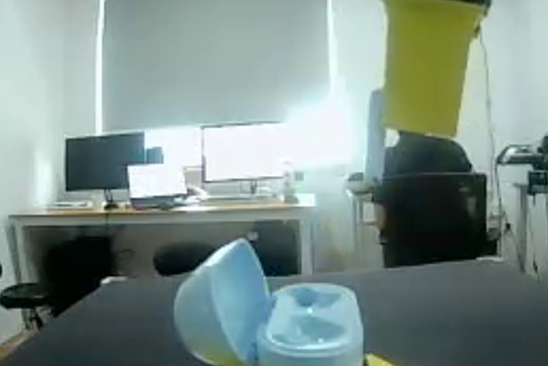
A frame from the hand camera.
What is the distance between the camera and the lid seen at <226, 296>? Roughly 107 mm.
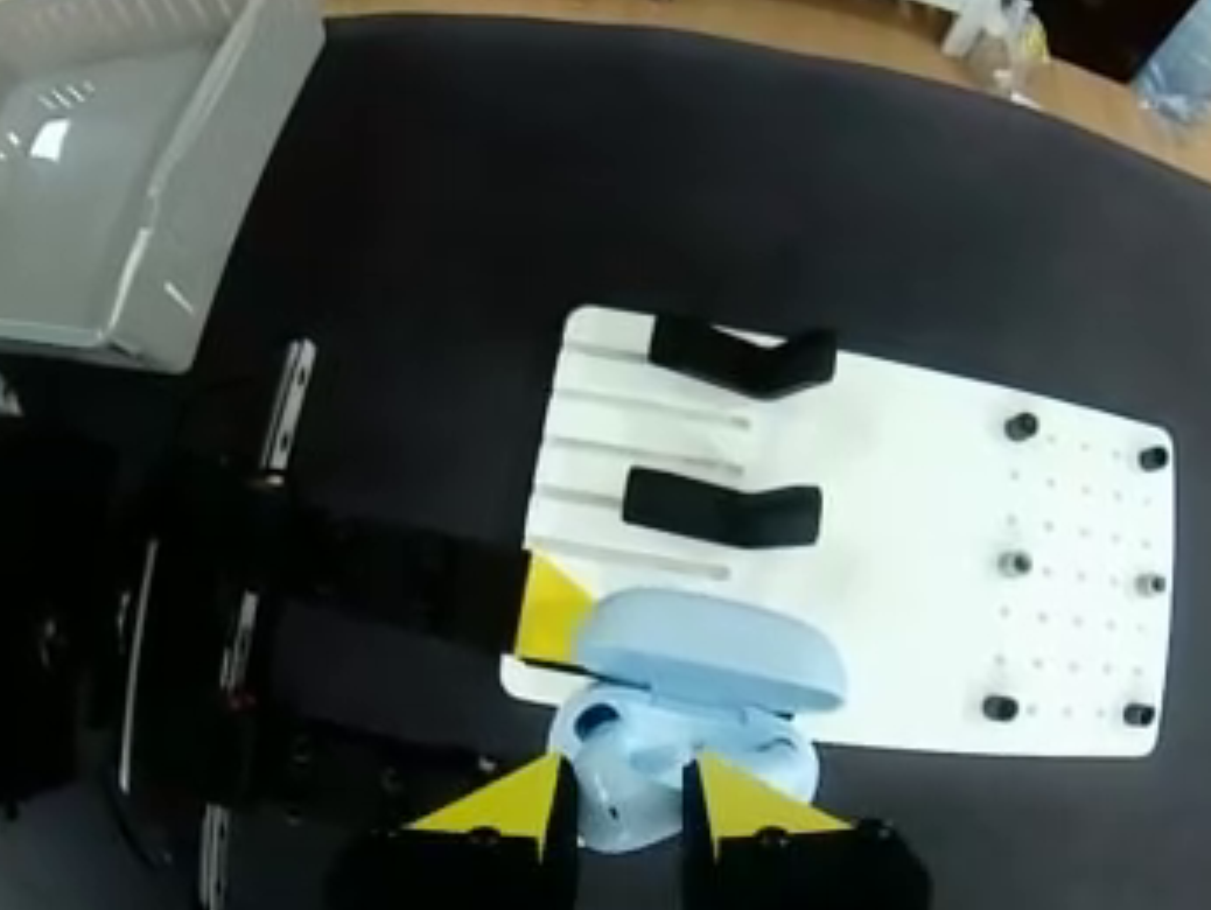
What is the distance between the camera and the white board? Roughly 292 mm.
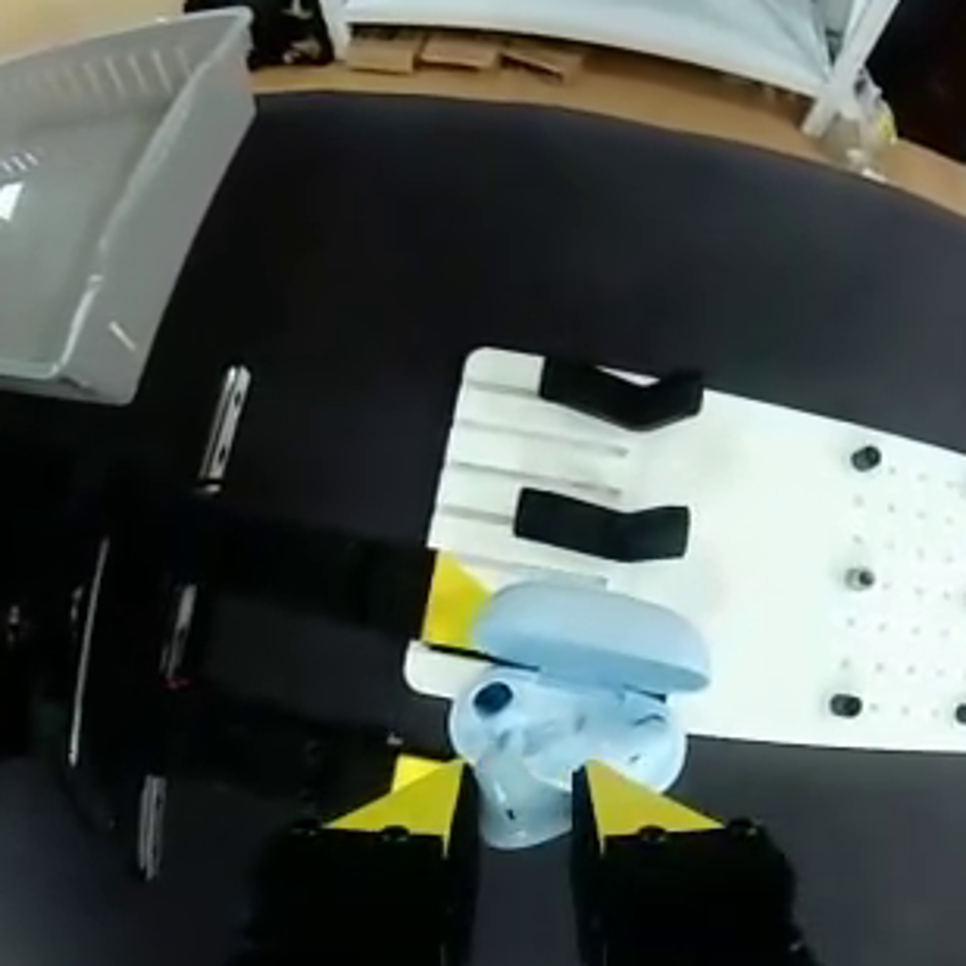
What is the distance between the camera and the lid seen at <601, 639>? Roughly 124 mm.
